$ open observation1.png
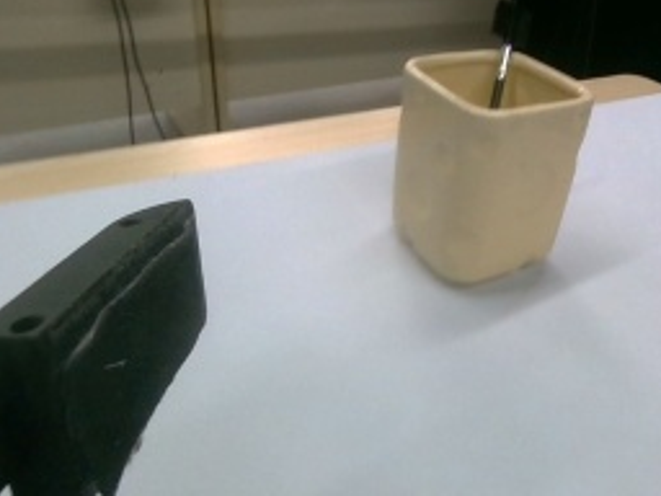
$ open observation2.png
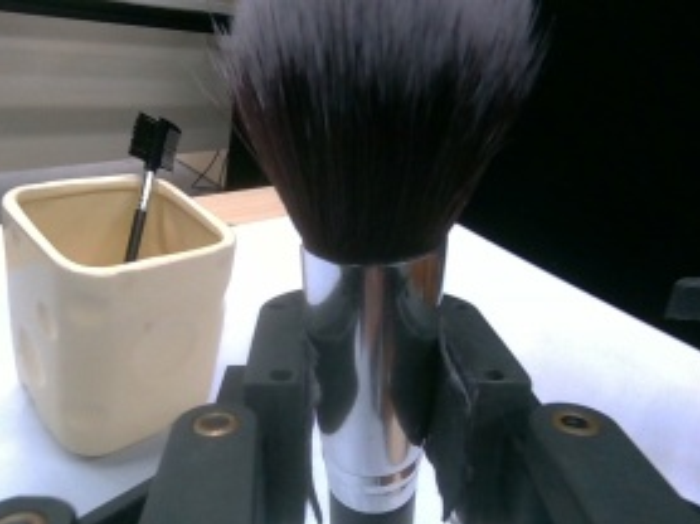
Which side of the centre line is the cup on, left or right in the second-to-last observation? right
